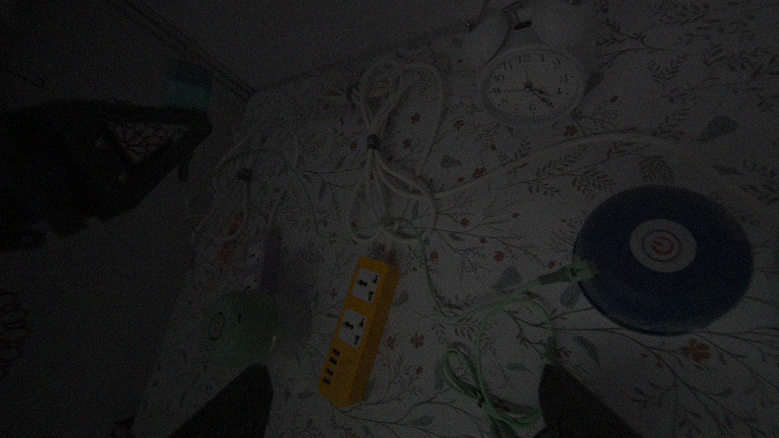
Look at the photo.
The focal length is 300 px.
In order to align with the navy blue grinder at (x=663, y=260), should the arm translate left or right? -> right
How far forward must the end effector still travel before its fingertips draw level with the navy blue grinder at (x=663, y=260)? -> 8 cm
